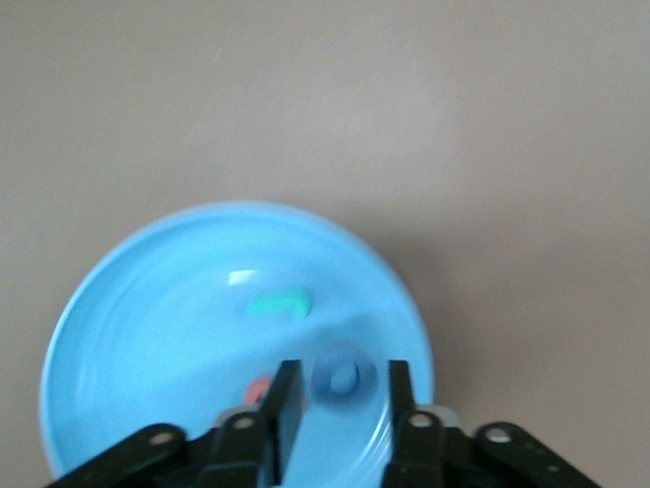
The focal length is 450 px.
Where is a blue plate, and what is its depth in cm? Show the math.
Pixel: (223, 291)
Endpoints: (54, 333), (429, 354)
Span in the image = sqrt((429 - 54)**2 + (354 - 333)**2) = 376 px
Physical span ~ 19.0 cm
Distance = focal length * physical span / span in the image = 450 * 19.0 / 376 = 22.7 cm
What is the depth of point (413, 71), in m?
0.254
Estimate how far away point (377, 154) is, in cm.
25.4
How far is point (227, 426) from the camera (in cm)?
11.6
